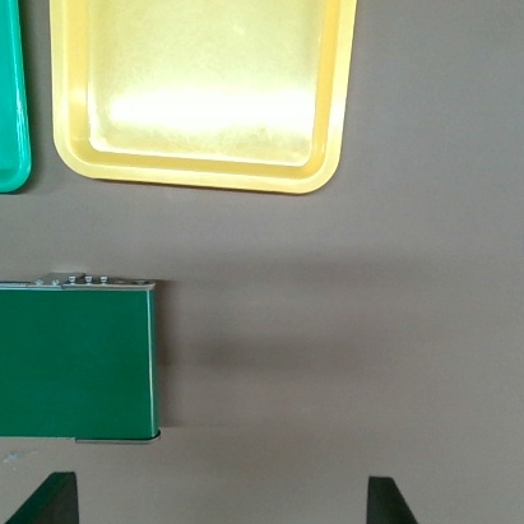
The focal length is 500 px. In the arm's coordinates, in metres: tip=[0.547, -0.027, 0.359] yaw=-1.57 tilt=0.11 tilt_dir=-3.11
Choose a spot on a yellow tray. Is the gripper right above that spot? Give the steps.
Yellow tray: at (177, 92)
Spot straight below the gripper: (244, 288)
Offset right in the image ≈ -0.061 m
Offset up in the image ≈ 0.191 m
Image right, in the arm's axes = (cos(yaw), sin(yaw)) = (cos(-1.57), sin(-1.57)) = (0.001, -1.000)
Image up, in the arm's axes = (-sin(yaw), cos(yaw)) = (1.000, 0.001)
Move = offset right × image right + offset up × image up = -0.061 × (0.001, -1.000) + 0.191 × (1.000, 0.001) = (0.191, 0.061) m
Goal = tip + move = (0.547, -0.027) + (0.191, 0.061) = (0.738, 0.034) m
Distance to move = √(0.191² + 0.061²) = 0.201 m
Lined up (within 0.02 m)? 0.201 ≥ 0.02, so no
